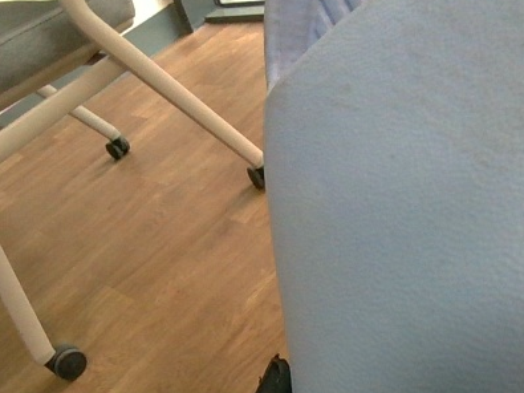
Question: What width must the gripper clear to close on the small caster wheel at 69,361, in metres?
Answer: About 0.06 metres.

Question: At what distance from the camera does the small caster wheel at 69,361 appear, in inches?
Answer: About 34 inches.

